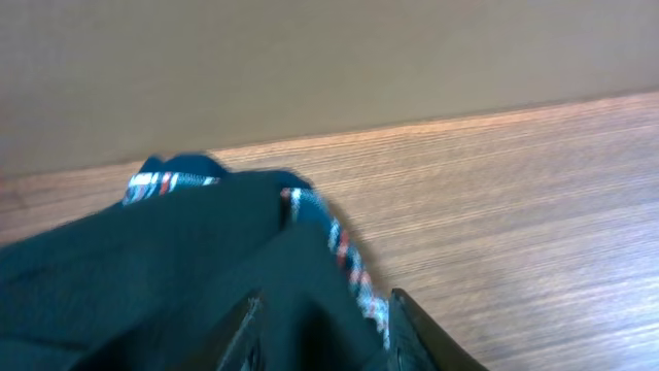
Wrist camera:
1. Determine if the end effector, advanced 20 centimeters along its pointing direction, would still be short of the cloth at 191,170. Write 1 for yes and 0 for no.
0
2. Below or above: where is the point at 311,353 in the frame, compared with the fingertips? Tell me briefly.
In the frame, the point at 311,353 is below the fingertips.
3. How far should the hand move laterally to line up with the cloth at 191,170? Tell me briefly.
Relative to the jaws, the side-to-side position of the cloth at 191,170 is 3.0 inches left.
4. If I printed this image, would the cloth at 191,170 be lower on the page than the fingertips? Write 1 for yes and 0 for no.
0.
